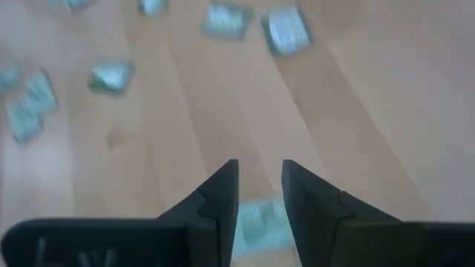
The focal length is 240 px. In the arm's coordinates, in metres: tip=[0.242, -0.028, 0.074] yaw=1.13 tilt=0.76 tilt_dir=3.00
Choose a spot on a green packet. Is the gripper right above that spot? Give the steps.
Green packet: pixel (230, 15)
Going straight down, the gripper lands at: (280, 193)
Gap right in the image ≈ -0.040 m
Gap up in the image ≈ 0.183 m
Image right, in the arm's axes = (cos(yaw), sin(yaw)) = (cos(1.13), sin(1.13)) = (0.427, 0.904)
Image up, in the arm's axes = (-sin(yaw), cos(yaw)) = (-0.904, 0.427)
Move = gap right × image right + gap up × image up = -0.040 × (0.427, 0.904) + 0.183 × (-0.904, 0.427) = (-0.183, 0.042) m
Goal = tip + move = (0.242, -0.028) + (-0.183, 0.042) = (0.059, 0.014) m
Distance to move = √((-0.183)² + 0.042²) = 0.188 m
Lined up (within 0.02 m)? 0.188 ≥ 0.02, so no
